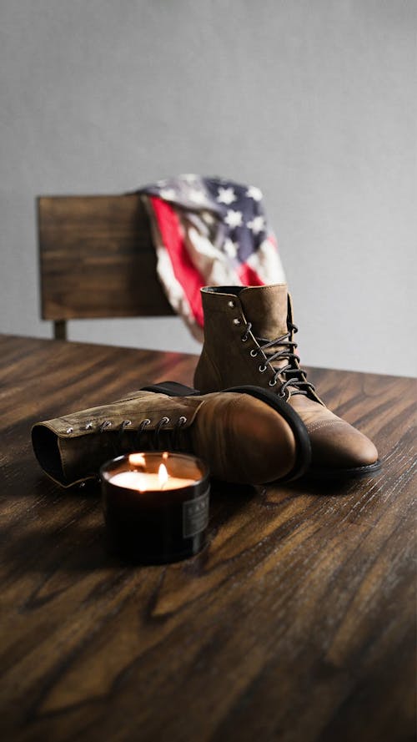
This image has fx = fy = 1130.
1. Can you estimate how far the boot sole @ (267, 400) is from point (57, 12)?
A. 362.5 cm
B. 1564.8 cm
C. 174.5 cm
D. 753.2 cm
C.
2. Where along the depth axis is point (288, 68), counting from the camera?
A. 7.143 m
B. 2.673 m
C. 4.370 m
B.
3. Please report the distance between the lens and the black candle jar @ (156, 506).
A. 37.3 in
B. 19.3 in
A.
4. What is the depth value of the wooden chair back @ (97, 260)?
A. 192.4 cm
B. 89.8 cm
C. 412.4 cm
A.
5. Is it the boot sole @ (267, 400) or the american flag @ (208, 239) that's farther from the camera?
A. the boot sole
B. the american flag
B.
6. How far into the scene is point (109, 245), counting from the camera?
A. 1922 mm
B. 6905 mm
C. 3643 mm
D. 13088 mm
A.
